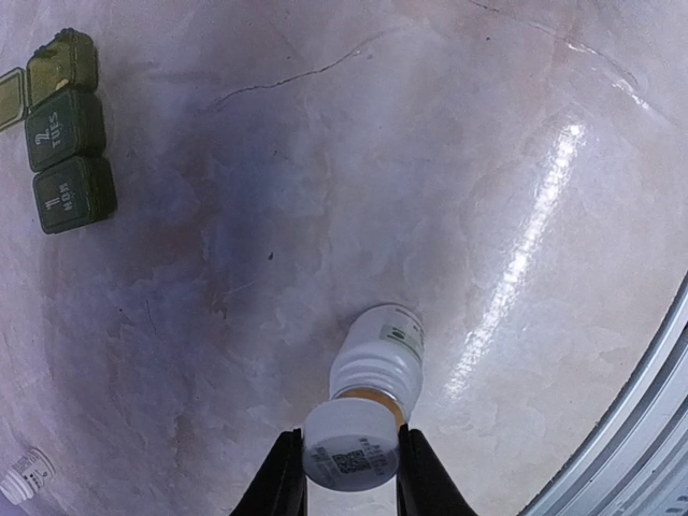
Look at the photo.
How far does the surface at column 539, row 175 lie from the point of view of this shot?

It's 4.6in away.

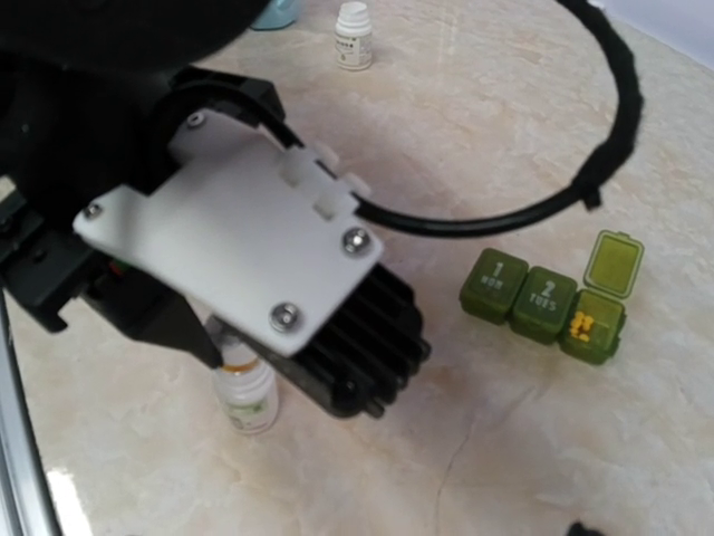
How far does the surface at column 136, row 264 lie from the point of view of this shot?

It's 5.2in away.

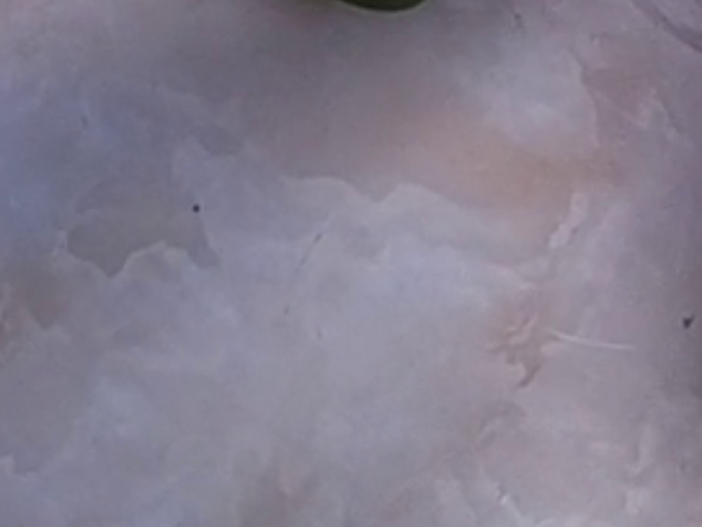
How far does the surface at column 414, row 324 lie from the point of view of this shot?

It's 6.0in away.

